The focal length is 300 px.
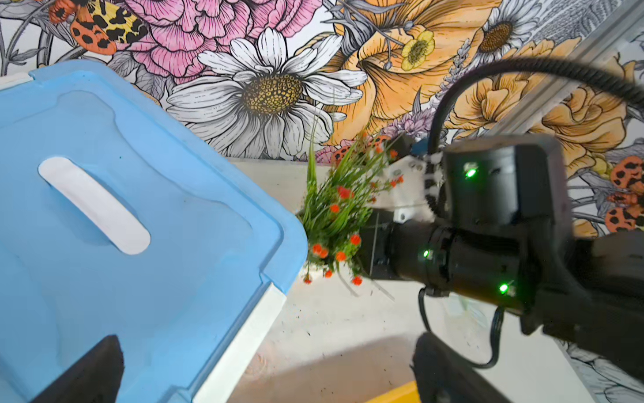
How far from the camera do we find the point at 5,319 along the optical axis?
0.156m

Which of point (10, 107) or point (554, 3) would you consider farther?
point (554, 3)

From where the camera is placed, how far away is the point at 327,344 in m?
0.433

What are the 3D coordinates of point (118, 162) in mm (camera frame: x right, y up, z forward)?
(-187, 33, 244)

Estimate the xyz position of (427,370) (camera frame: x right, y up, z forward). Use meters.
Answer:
(0.031, -0.048, 0.101)

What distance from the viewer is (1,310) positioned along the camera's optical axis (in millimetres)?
157

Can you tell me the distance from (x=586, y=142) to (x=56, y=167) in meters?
0.854

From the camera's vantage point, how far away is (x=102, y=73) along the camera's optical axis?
288 mm

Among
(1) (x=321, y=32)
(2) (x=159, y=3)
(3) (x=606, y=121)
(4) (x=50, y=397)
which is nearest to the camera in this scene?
(4) (x=50, y=397)

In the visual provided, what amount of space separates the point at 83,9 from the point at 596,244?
0.537 m

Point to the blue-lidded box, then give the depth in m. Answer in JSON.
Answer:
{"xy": [41, 212], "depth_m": 0.194}

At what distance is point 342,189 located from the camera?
317 millimetres

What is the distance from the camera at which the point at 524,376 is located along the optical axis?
570 mm

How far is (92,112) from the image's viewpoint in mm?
259

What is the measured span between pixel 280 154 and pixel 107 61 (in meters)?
0.337

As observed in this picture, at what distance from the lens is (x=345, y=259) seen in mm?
311

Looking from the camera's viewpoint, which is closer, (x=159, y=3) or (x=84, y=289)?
(x=84, y=289)

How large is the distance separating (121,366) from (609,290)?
0.252 meters
